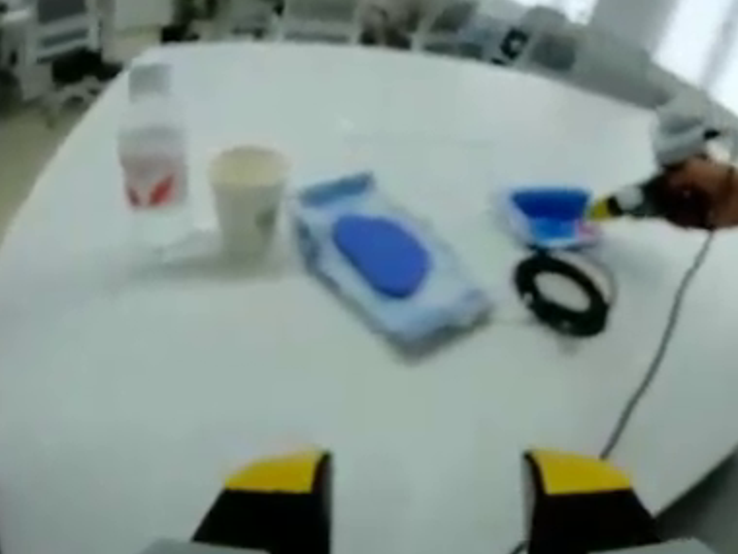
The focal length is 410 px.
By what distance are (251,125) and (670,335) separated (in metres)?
0.61

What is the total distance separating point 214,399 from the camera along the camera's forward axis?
0.847 ft

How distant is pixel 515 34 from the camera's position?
230.5cm

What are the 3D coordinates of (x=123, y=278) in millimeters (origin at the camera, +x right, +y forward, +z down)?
(-219, 320, 1)

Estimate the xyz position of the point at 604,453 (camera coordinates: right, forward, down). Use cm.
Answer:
(17.5, 25.6, 13.6)

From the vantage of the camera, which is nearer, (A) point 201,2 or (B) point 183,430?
(B) point 183,430

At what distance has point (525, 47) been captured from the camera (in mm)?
2048

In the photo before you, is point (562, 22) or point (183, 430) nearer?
point (183, 430)

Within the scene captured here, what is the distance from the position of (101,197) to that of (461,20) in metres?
2.78

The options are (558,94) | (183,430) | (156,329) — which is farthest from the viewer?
(558,94)

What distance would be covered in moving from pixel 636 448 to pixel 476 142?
0.52 metres

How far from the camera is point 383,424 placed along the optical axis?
0.26m

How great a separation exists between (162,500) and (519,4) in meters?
4.56

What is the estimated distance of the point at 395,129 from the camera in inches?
24.19

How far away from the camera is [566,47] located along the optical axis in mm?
2010

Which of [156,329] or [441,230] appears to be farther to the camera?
[441,230]

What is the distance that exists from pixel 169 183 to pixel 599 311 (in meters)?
0.40

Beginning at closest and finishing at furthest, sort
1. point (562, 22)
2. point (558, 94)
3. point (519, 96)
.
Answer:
point (519, 96)
point (558, 94)
point (562, 22)

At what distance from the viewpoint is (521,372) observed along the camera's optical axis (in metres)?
0.31

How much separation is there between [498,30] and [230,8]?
6.485 ft

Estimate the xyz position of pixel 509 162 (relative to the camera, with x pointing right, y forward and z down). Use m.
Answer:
(0.215, 0.600, -0.180)

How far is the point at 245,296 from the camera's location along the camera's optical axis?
329 mm

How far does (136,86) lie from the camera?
242 mm
